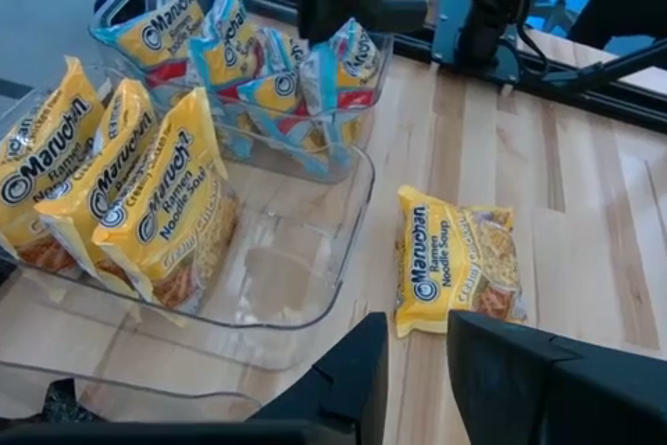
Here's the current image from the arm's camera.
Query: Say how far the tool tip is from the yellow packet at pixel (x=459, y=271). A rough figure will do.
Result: about 31 centimetres
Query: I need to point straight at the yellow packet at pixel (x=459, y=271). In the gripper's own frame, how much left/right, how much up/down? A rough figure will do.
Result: right 6 centimetres / down 10 centimetres
